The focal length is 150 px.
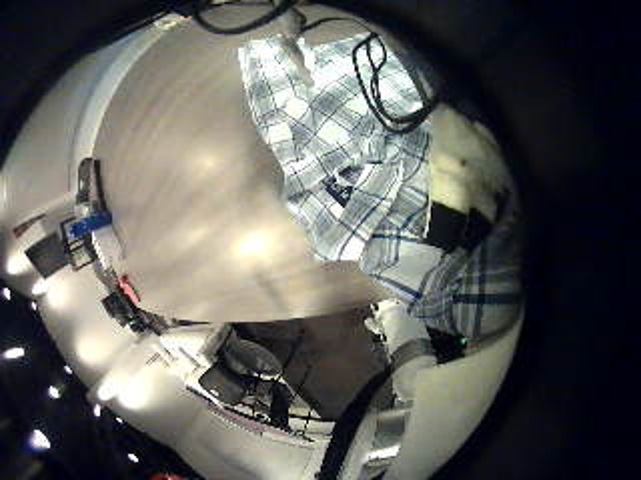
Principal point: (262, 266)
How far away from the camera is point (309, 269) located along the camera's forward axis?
0.240m

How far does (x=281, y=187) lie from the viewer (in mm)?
201

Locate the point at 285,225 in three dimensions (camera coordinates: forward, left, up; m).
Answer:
(0.224, -0.037, 0.064)

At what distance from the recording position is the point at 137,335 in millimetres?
3285

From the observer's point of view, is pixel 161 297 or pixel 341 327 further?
pixel 341 327

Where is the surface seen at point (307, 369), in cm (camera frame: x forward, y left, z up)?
(165.8, -60.0, -133.9)

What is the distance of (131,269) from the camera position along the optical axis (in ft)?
1.969

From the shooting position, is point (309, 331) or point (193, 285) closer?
point (193, 285)

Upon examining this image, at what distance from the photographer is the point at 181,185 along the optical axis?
0.268 m

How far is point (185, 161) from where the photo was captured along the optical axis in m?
0.239

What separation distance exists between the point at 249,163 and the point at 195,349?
6.030 feet

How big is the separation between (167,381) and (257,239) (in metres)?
4.597

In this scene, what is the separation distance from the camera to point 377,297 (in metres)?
0.209

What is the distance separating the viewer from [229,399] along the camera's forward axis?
99.6 cm

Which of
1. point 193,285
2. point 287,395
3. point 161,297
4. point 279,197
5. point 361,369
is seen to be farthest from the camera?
point 361,369

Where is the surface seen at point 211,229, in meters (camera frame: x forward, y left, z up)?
(0.285, 0.099, 0.074)

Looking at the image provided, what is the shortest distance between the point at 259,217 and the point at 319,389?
8.784 feet

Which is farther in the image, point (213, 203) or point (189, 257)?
point (189, 257)

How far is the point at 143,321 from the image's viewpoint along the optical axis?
3367 millimetres

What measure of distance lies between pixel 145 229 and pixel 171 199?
0.192 m

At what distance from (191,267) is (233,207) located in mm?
206

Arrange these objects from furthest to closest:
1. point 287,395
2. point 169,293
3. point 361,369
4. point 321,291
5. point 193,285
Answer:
1. point 361,369
2. point 287,395
3. point 169,293
4. point 193,285
5. point 321,291

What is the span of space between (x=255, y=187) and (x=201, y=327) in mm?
1868
